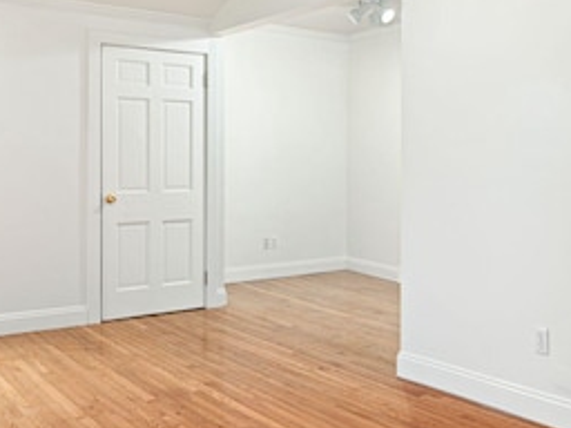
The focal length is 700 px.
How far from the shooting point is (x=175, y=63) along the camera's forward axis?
5664 millimetres

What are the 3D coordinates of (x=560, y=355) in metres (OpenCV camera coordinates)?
(1.24, 0.63, 3.13)

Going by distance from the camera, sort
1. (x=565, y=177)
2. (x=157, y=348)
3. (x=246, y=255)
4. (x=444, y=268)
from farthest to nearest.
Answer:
(x=246, y=255) → (x=157, y=348) → (x=444, y=268) → (x=565, y=177)

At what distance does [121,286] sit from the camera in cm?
558

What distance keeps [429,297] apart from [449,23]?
1459mm

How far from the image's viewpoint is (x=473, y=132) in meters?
3.44

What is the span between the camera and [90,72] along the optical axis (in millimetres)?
5307

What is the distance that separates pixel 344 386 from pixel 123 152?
2.63 m

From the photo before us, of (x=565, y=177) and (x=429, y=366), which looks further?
(x=429, y=366)

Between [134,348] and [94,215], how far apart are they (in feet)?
3.82

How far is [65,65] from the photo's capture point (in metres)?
5.23

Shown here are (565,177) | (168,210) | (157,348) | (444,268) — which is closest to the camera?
(565,177)

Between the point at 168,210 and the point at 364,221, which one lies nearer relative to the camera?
the point at 168,210

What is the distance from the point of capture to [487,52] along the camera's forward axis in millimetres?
3331

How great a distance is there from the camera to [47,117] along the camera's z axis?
5201 mm

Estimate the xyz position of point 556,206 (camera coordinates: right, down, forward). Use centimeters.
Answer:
(123, -4, 308)

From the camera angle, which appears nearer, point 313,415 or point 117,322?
point 313,415

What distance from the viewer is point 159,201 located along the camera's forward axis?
5673 mm

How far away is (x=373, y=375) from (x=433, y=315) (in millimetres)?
540

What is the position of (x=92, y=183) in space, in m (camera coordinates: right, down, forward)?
(-1.40, -0.24, 5.38)

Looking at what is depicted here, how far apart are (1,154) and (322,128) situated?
331 centimetres

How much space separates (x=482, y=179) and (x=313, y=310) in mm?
2574

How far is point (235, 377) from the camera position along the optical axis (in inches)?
161
